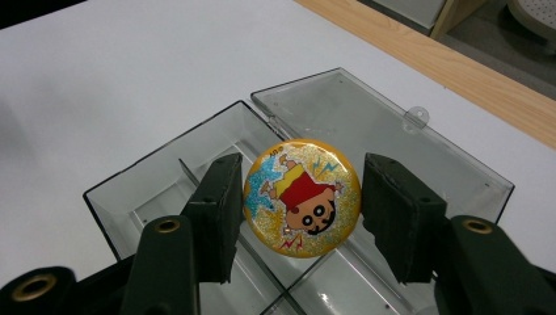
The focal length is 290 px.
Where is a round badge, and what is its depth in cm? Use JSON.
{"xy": [302, 190], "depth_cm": 8.9}
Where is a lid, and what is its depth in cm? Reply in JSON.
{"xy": [323, 108], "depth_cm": 25.2}
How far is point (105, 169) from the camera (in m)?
0.23
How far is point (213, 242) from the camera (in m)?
0.07
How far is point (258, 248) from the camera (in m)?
0.19
